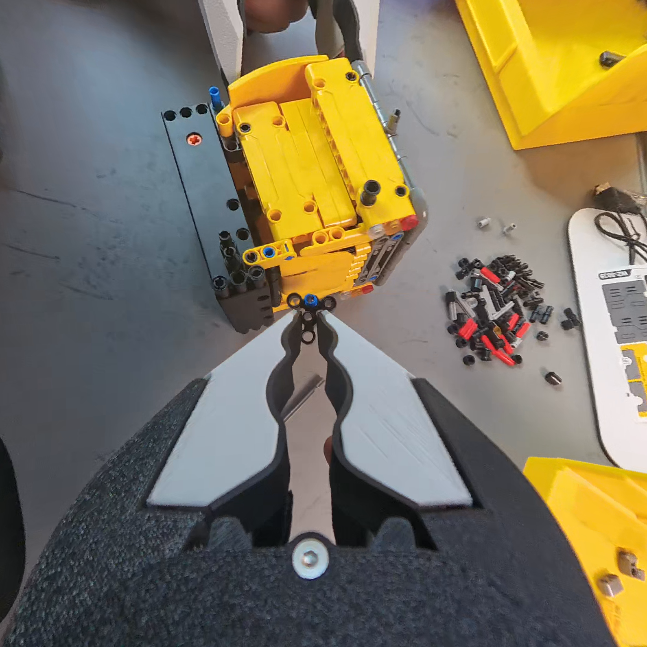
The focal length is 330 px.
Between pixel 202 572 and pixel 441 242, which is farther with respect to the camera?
pixel 441 242

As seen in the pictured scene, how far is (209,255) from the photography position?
0.493 feet

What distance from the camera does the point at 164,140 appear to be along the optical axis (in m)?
0.239

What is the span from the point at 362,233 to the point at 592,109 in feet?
0.851

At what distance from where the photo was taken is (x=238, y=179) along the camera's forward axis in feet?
0.561

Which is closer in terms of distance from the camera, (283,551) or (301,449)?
(283,551)

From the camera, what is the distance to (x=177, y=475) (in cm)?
6.5

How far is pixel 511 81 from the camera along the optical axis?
0.284 metres

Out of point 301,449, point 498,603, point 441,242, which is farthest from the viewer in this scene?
point 441,242

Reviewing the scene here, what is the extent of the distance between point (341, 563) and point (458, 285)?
248 millimetres

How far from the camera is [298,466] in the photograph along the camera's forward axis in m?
0.201

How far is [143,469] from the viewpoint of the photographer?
66 millimetres

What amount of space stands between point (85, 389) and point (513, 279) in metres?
0.315

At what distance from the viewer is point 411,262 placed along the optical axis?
0.853 ft

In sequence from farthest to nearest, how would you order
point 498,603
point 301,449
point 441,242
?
point 441,242 → point 301,449 → point 498,603

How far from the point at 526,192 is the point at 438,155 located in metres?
0.088

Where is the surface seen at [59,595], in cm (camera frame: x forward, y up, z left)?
(4.6, -4.2, 4.1)

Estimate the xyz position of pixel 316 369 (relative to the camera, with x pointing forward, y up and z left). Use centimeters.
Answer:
(22.0, -3.2, 0.5)

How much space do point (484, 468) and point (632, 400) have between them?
0.292m

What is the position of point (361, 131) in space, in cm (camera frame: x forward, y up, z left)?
(15.9, 8.8, -1.7)

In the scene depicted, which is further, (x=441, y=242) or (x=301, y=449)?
(x=441, y=242)

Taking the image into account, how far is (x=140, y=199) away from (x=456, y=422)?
0.238 meters

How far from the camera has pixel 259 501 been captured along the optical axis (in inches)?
2.60
